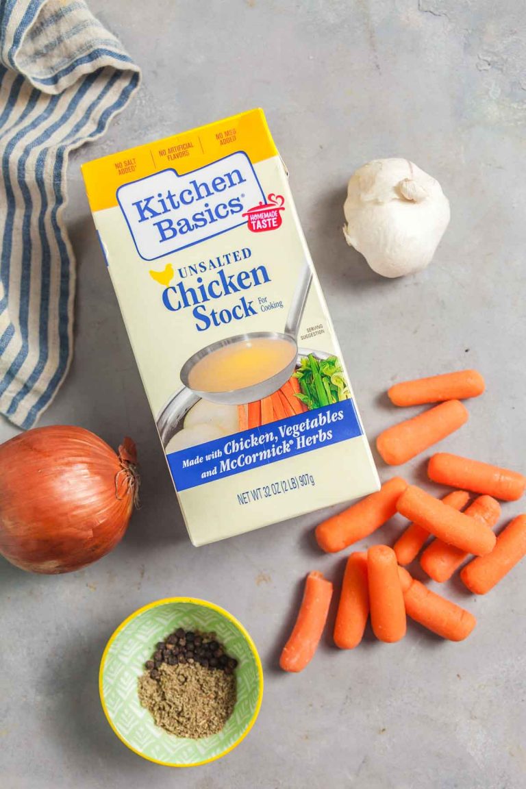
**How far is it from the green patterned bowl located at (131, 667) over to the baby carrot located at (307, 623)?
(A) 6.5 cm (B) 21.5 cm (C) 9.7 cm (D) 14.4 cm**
C

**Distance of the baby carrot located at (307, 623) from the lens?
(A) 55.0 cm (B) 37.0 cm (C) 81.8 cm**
A

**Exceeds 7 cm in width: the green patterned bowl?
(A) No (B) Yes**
B

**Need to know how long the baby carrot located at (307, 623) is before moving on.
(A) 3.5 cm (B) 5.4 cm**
B

